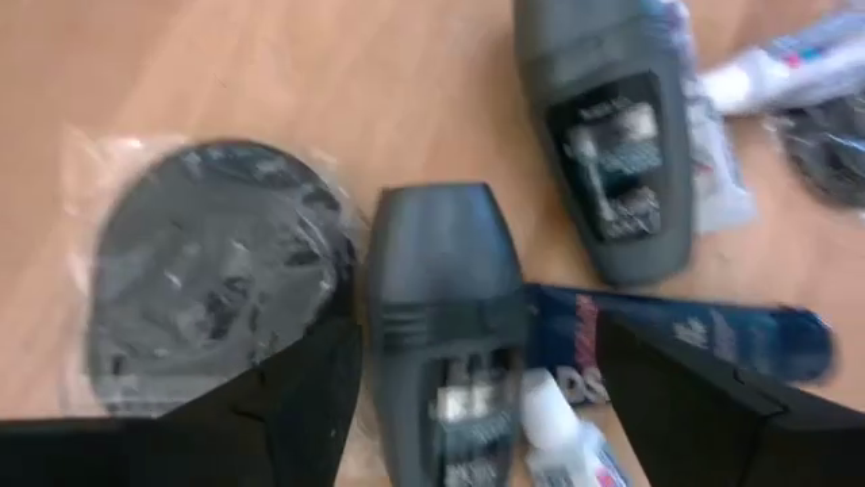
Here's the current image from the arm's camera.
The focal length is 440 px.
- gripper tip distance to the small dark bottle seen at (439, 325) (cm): 1.0
